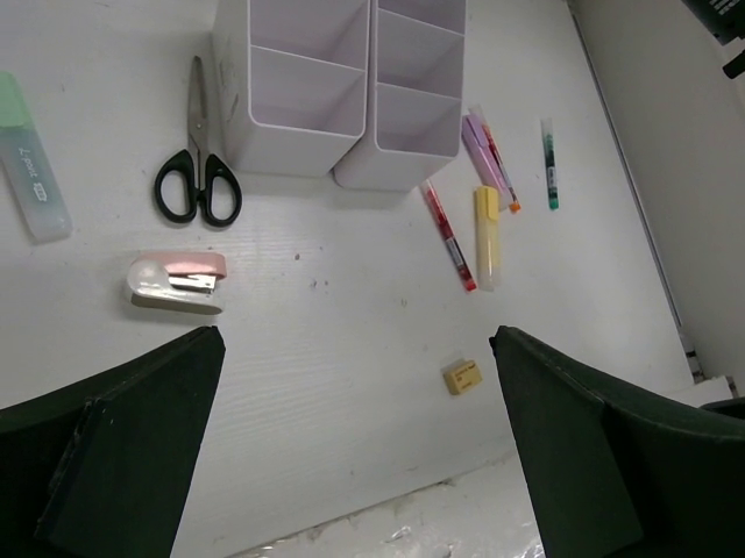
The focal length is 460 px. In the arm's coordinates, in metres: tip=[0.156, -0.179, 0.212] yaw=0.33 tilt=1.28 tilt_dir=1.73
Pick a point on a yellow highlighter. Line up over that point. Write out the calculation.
Yellow highlighter: at (487, 197)
Spot straight below the gripper: (224, 398)
Error right in the image ≈ 0.258 m
Error up in the image ≈ 0.228 m
Image right, in the arm's axes = (cos(yaw), sin(yaw)) = (cos(0.33), sin(0.33)) = (0.946, 0.324)
Image up, in the arm's axes = (-sin(yaw), cos(yaw)) = (-0.324, 0.946)
Move = error right · image right + error up · image up = 0.258 · (0.946, 0.324) + 0.228 · (-0.324, 0.946) = (0.170, 0.299) m
Goal = tip + move = (0.156, -0.179) + (0.170, 0.299) = (0.326, 0.120) m
Distance to move = √(0.170² + 0.299²) = 0.344 m
Lined up before the move (within 0.02 m)? 0.344 ≥ 0.02, so no
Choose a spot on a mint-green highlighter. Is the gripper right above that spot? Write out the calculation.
Mint-green highlighter: at (21, 151)
Spot straight below the gripper: (224, 398)
Error right in the image ≈ -0.146 m
Error up in the image ≈ 0.147 m
Image right, in the arm's axes = (cos(yaw), sin(yaw)) = (cos(0.33), sin(0.33)) = (0.946, 0.324)
Image up, in the arm's axes = (-sin(yaw), cos(yaw)) = (-0.324, 0.946)
Move = error right · image right + error up · image up = -0.146 · (0.946, 0.324) + 0.147 · (-0.324, 0.946) = (-0.186, 0.092) m
Goal = tip + move = (0.156, -0.179) + (-0.186, 0.092) = (-0.030, -0.087) m
Distance to move = √((-0.186)² + 0.092²) = 0.208 m
Lined up (within 0.02 m)? 0.208 ≥ 0.02, so no
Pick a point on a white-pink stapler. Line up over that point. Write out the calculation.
White-pink stapler: at (177, 281)
Spot straight below the gripper: (224, 398)
Error right in the image ≈ -0.043 m
Error up in the image ≈ 0.073 m
Image right, in the arm's axes = (cos(yaw), sin(yaw)) = (cos(0.33), sin(0.33)) = (0.946, 0.324)
Image up, in the arm's axes = (-sin(yaw), cos(yaw)) = (-0.324, 0.946)
Move = error right · image right + error up · image up = -0.043 · (0.946, 0.324) + 0.073 · (-0.324, 0.946) = (-0.064, 0.055) m
Goal = tip + move = (0.156, -0.179) + (-0.064, 0.055) = (0.092, -0.124) m
Distance to move = √((-0.064)² + 0.055²) = 0.084 m
Lined up before the move (within 0.02 m)? 0.084 ≥ 0.02, so no
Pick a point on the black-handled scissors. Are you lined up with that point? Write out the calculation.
Black-handled scissors: at (198, 165)
Spot straight below the gripper: (224, 398)
Error right in the image ≈ -0.040 m
Error up in the image ≈ 0.177 m
Image right, in the arm's axes = (cos(yaw), sin(yaw)) = (cos(0.33), sin(0.33)) = (0.946, 0.324)
Image up, in the arm's axes = (-sin(yaw), cos(yaw)) = (-0.324, 0.946)
Move = error right · image right + error up · image up = -0.040 · (0.946, 0.324) + 0.177 · (-0.324, 0.946) = (-0.095, 0.154) m
Goal = tip + move = (0.156, -0.179) + (-0.095, 0.154) = (0.061, -0.025) m
Distance to move = √((-0.095)² + 0.154²) = 0.181 m
Lined up (within 0.02 m)? 0.181 ≥ 0.02, so no
